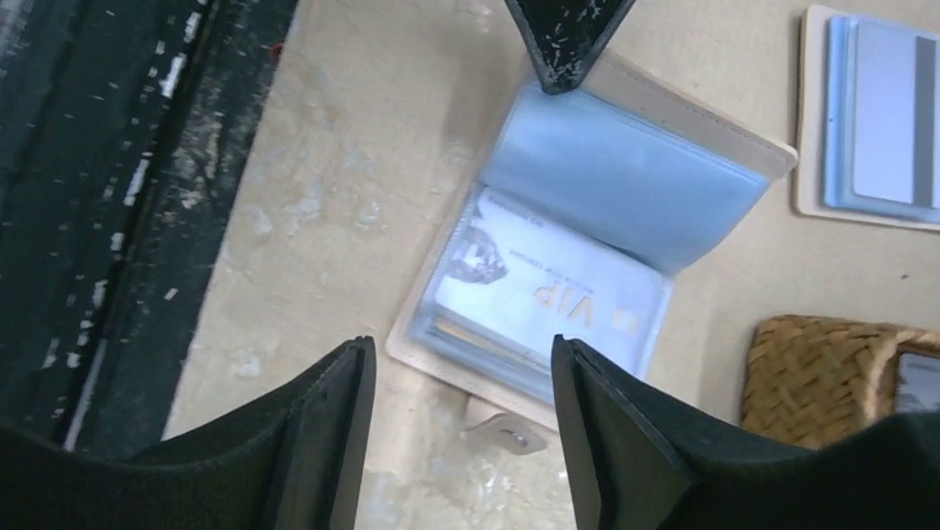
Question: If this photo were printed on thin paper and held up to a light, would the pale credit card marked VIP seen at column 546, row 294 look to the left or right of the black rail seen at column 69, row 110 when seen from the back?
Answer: Left

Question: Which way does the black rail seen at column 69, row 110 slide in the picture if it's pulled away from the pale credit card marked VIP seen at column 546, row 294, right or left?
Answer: Left

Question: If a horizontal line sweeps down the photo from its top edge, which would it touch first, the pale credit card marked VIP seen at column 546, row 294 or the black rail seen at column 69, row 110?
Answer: The black rail

